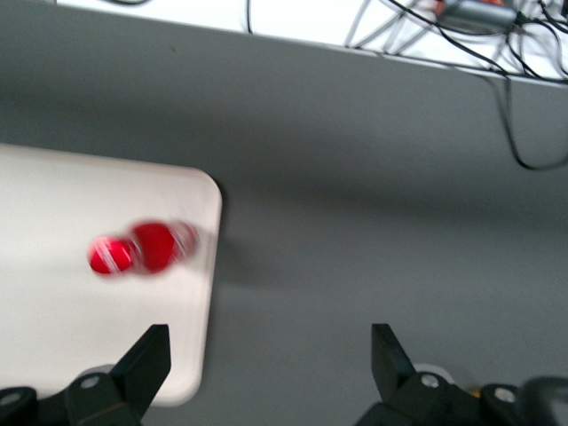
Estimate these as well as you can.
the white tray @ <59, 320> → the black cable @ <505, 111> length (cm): 61.1
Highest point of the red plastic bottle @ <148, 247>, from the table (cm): 16.5
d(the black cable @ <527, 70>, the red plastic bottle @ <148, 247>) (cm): 51.9
